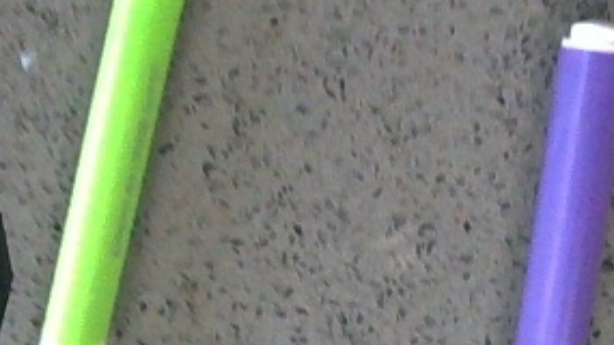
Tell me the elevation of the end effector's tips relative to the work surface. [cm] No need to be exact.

10 cm

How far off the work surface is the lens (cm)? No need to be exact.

20 cm

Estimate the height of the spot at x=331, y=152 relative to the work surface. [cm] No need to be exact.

0 cm

